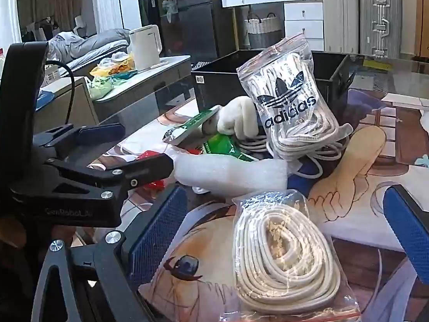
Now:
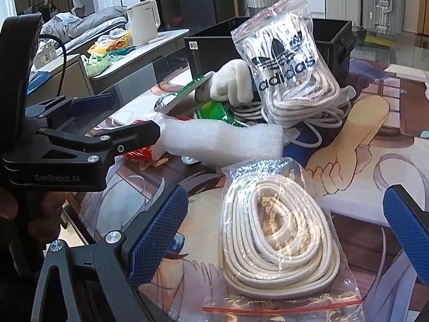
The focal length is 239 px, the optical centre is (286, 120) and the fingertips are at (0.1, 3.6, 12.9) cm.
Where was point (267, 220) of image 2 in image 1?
[275, 245]
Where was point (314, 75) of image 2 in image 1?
[315, 114]
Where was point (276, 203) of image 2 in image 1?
[283, 230]
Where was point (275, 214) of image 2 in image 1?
[282, 239]
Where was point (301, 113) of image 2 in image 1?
[303, 148]
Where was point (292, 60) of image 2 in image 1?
[295, 99]
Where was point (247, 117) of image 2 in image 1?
[253, 150]
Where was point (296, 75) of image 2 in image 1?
[298, 114]
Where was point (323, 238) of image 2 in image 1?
[325, 259]
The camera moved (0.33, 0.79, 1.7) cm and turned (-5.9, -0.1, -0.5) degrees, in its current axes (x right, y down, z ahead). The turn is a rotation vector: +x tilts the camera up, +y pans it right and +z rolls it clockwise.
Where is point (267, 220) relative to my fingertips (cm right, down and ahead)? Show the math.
Match in image 1: (275, 245)
Lens distortion: too large to triangulate
Depth ≈ 12.1 cm
Right of the camera ≈ -1.0 cm
Down from the camera ≈ 5.4 cm
Offset = (right, down, depth) − fingertips = (-1.0, 5.4, 12.1) − (0.1, 3.6, 12.9) = (-1.1, 1.8, -0.8) cm
Between the fingers? maybe
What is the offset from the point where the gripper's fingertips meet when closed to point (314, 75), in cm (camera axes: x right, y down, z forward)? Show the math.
Match in image 1: (315, 114)
Lens distortion: too large to triangulate
Depth ≈ 15.7 cm
Right of the camera = (x − centre x) × depth ÷ focal length = (314 − 286) × 15.7 ÷ 239 = 1.8 cm
Down from the camera = (y − centre y) × depth ÷ focal length = (75 − 120) × 15.7 ÷ 239 = -3.0 cm
Offset = (right, down, depth) − fingertips = (1.8, -3.0, 15.7) − (0.1, 3.6, 12.9) = (1.7, -6.6, 2.8) cm
Between the fingers? no
